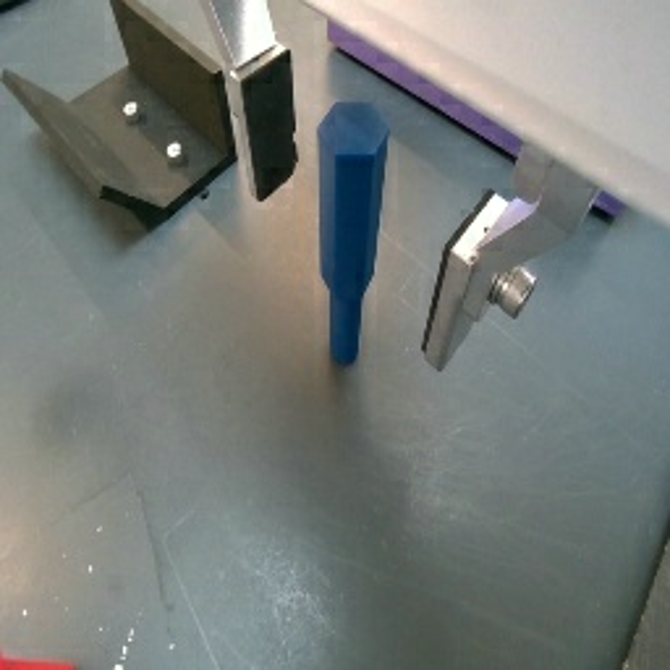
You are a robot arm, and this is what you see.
direct distance the point at <501, 425>–the point at <503, 616> (meters): 0.06
the point at <194, 569> distance from viewpoint (meters): 0.17
more distant: the point at <501, 425> or the point at <344, 600>: point at <501, 425>
straight-line distance the point at <194, 569> to the point at <145, 325> (meters): 0.10
distance between the point at <221, 247> and the point at <569, 215> (meters): 0.20
more remote of the point at <221, 247> and the point at <503, 616>: point at <221, 247>
the point at <569, 215> or the point at <145, 325> in front: point at <569, 215>
